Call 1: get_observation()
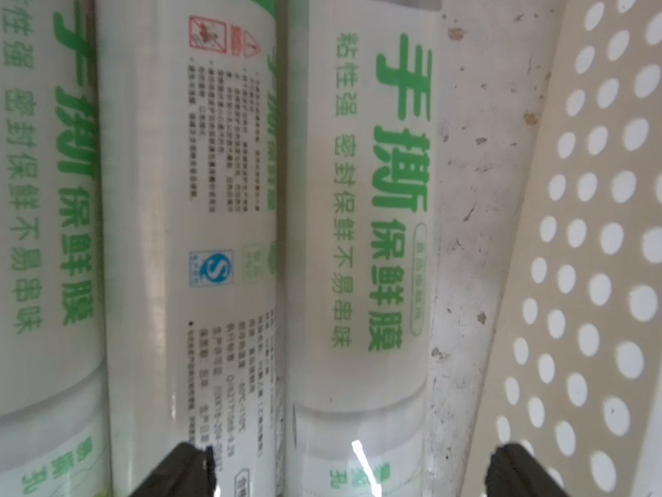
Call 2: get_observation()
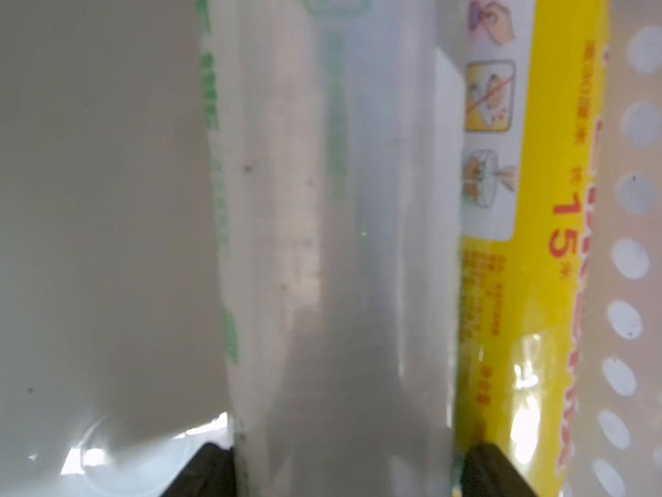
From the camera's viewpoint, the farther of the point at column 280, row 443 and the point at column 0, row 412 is the point at column 0, row 412.
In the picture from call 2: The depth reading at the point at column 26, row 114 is 3.3 in.
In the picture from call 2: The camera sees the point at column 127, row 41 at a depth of 3.4 in.
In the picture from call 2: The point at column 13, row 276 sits 3.6 in from the camera.
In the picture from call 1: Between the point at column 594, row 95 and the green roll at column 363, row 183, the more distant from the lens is the point at column 594, row 95.
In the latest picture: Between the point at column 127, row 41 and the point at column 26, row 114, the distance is 0.9 in.
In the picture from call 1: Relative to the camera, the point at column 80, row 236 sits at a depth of 4.5 in.
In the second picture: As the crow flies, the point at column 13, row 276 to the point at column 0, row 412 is 1.2 in.
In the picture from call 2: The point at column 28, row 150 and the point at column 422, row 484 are 3.9 in apart.
